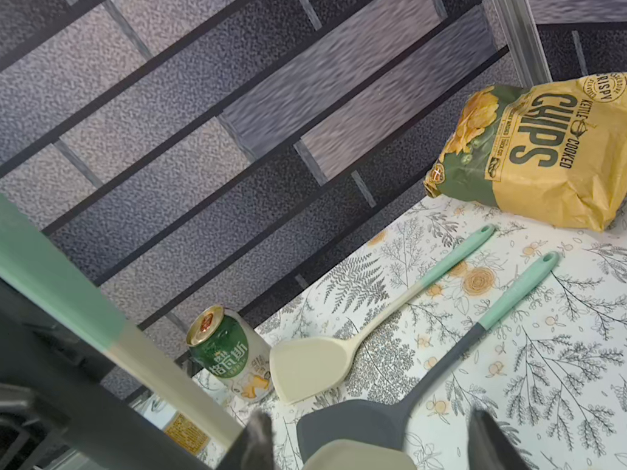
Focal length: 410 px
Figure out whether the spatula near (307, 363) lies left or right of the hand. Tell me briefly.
Left!
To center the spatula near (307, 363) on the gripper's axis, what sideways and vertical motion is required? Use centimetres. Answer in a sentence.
It's 7 cm left and 28 cm down in the gripper's frame.
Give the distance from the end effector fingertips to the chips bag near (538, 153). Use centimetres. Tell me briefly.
roughly 43 cm
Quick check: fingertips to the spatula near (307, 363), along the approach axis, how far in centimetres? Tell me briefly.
Estimated 28 cm.
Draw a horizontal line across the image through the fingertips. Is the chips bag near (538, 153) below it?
No.
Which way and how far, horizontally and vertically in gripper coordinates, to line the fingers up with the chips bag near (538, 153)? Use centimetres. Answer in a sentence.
Shift 19 cm right and 7 cm down.
